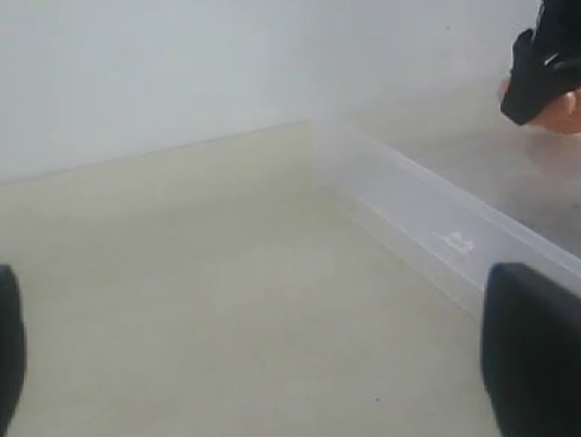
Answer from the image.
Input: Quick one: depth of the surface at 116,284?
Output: 19.8 in
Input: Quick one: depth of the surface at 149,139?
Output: 26.2 in
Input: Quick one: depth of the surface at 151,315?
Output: 18.6 in
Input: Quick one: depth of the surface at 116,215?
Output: 23.0 in
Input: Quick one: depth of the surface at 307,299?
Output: 18.6 in
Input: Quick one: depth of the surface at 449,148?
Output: 24.3 in
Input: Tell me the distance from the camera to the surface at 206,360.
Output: 17.0 in
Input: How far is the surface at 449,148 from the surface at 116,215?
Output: 11.0 in
